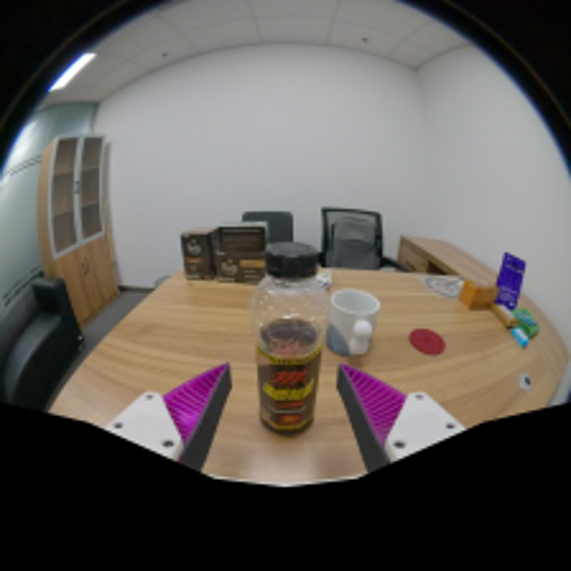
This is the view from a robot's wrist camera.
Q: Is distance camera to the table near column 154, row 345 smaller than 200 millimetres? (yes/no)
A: No.
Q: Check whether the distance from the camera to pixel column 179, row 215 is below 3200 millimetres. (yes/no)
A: Yes.
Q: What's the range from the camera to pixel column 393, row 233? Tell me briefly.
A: The depth is 1777 millimetres.
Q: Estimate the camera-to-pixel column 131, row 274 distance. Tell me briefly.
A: 2003 millimetres from the camera.
